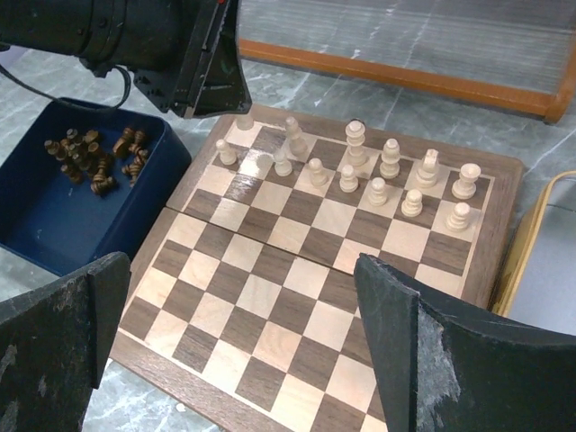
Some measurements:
> How much more forward travel do the fingers need to be level with the navy tray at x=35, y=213?
Approx. 21.9cm
> Is the navy tray positioned to the left or right of the gripper in this frame?
Left
